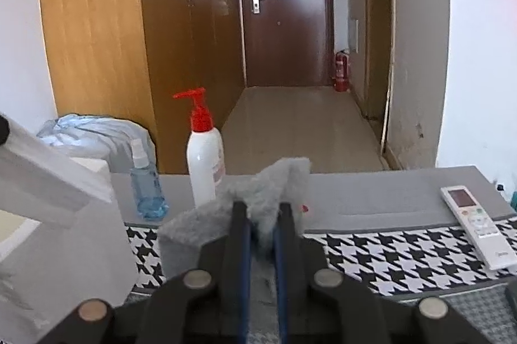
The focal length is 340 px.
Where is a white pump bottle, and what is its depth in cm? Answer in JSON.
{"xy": [205, 157], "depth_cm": 41.9}
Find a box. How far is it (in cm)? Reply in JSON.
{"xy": [37, 258], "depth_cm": 21.2}
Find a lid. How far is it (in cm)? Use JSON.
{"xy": [31, 174], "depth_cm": 18.7}
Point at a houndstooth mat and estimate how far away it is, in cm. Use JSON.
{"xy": [389, 258], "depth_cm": 38.7}
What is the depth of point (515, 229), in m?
0.384
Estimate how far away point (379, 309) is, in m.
0.060
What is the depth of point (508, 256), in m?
0.321
